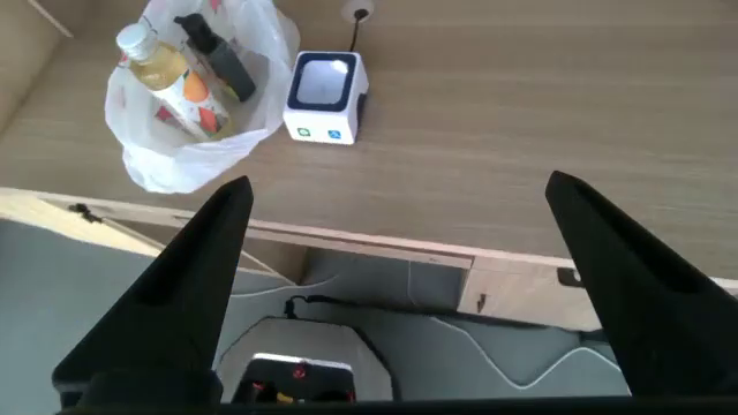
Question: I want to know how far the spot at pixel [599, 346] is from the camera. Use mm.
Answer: 1001

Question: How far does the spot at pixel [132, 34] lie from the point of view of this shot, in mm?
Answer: 419

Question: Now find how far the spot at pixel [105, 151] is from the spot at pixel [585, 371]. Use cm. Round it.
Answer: 117

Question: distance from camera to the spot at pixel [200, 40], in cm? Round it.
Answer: 50

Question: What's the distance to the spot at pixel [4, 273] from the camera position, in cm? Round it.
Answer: 139

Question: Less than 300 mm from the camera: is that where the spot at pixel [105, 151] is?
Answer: no

